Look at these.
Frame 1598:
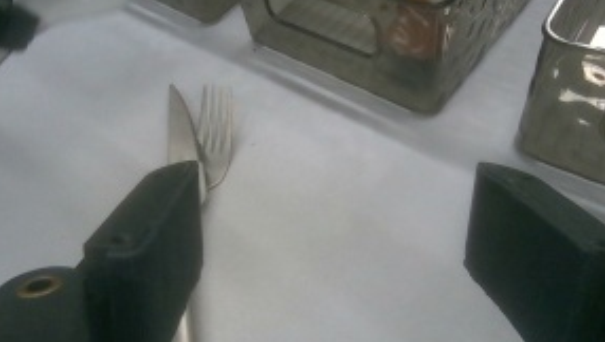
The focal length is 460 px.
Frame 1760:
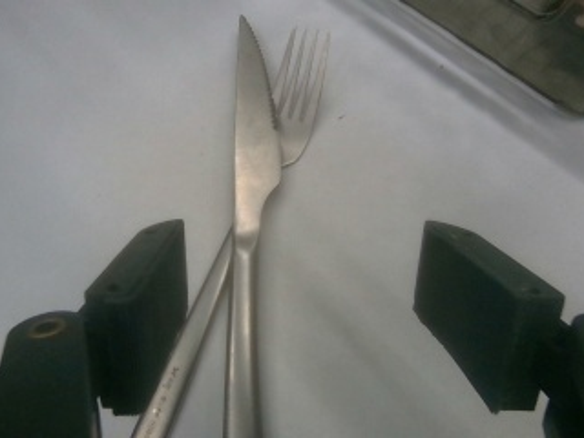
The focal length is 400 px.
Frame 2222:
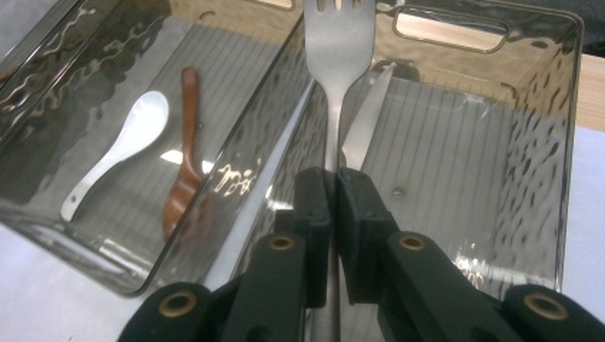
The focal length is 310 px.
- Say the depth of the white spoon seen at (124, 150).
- The white spoon seen at (124, 150) sits about 10.8 inches away.
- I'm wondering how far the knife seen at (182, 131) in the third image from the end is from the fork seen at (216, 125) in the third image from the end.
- The distance is about 0.8 inches.
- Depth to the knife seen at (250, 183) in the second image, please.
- That's 6.8 inches.
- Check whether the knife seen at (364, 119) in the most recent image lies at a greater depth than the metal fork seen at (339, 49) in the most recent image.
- yes
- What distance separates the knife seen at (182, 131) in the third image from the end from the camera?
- It's 11.0 inches away.
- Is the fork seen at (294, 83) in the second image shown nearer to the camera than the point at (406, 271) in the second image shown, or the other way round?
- the point at (406, 271) in the second image shown
